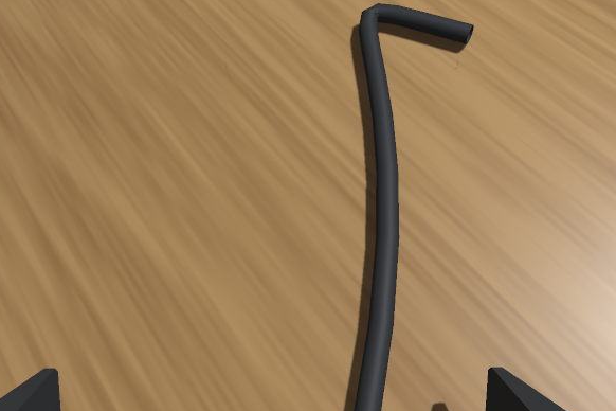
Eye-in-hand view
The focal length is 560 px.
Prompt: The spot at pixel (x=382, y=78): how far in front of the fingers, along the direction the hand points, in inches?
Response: Close to 2.7 inches.

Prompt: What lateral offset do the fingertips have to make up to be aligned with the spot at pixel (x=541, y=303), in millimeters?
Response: Just about 71 millimeters to the right.

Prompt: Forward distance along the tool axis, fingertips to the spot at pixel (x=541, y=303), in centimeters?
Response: 2.4 centimeters more.

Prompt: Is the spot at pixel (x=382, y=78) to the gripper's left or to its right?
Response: For the spot at pixel (x=382, y=78), it's right.

